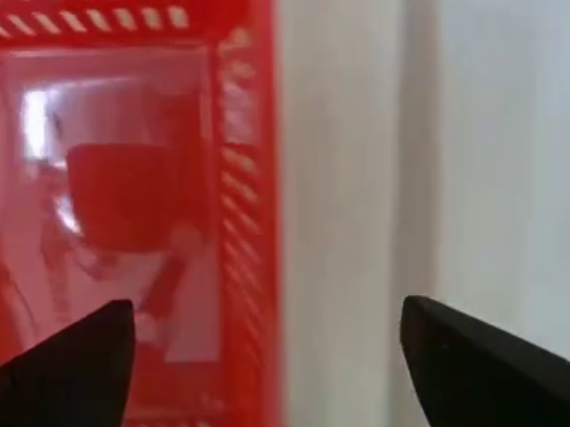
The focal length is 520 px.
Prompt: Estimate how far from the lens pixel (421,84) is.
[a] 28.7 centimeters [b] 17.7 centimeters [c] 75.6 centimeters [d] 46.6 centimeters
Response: b

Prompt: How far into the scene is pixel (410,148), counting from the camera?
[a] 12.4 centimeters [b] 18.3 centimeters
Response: b

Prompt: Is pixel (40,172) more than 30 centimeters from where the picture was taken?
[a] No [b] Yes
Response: a

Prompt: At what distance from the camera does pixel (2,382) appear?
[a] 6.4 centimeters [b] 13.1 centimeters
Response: a

